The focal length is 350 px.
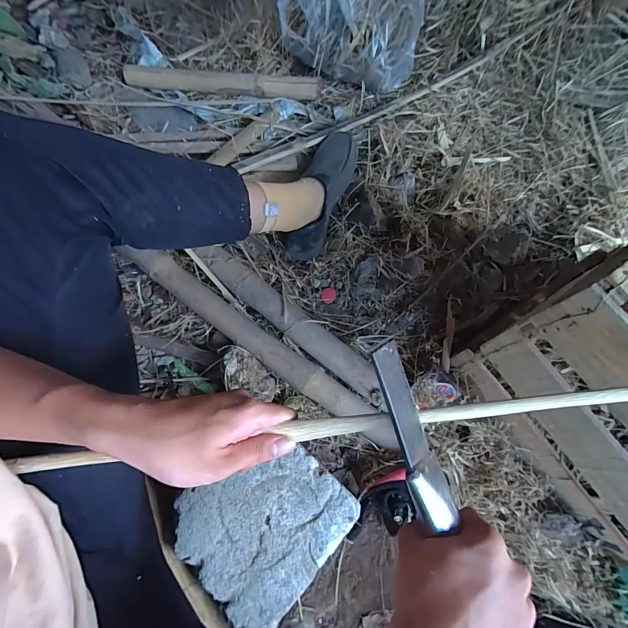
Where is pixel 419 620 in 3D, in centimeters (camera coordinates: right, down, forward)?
(6.8, 19.8, 22.3)

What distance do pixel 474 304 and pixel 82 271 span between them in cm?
61.7

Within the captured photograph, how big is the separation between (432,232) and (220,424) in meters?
0.611

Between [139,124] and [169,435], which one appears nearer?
[169,435]

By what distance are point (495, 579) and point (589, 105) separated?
0.972 meters

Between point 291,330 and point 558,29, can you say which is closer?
point 291,330

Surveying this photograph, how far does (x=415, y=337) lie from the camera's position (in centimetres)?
65.1

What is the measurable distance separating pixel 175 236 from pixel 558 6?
3.316 ft

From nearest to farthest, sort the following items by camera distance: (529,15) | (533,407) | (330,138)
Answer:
(533,407) → (330,138) → (529,15)

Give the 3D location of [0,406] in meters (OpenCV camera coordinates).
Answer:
(-0.221, 0.065, 0.244)

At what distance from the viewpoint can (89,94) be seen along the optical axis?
758 mm

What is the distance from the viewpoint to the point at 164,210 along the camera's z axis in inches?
17.88

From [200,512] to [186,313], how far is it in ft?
1.073

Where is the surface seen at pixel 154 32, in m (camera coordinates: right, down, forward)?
(-0.412, -0.728, 0.893)

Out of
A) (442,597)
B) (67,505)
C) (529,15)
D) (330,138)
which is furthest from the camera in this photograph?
(529,15)

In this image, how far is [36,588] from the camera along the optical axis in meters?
0.245

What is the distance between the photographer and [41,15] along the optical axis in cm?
88.6

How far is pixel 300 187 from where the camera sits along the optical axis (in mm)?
613

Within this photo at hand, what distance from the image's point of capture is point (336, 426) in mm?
283

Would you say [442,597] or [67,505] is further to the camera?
[67,505]

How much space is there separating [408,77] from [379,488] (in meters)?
0.855

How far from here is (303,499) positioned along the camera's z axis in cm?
44.9

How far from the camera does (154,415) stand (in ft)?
0.806
